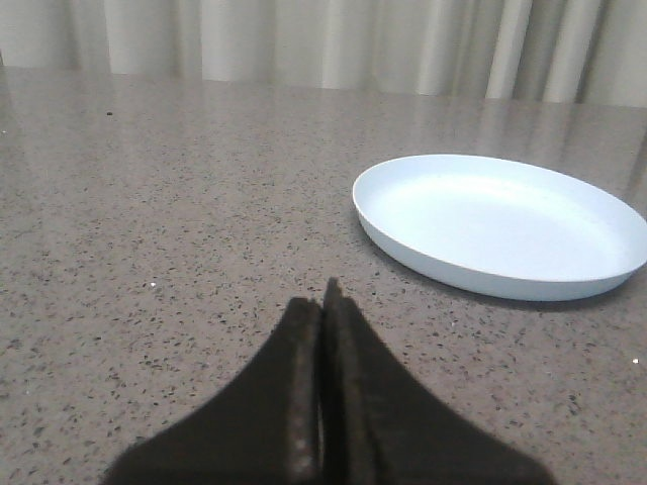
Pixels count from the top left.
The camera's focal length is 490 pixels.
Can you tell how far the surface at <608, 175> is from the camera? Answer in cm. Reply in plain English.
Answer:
Looks like 45.2 centimeters.
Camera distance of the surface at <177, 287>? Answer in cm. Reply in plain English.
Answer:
25.5 centimeters from the camera.
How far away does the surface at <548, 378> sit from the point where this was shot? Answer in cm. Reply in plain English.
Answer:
It's about 21.2 centimeters away.
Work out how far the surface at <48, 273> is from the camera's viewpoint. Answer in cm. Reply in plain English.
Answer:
About 26.0 centimeters from the camera.
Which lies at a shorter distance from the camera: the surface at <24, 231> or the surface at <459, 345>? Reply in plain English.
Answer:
The surface at <459, 345> sits closer.
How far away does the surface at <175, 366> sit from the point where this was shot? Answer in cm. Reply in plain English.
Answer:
Somewhere near 20.5 centimeters.
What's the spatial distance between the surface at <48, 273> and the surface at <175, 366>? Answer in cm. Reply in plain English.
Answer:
My estimate is 10.4 centimeters.
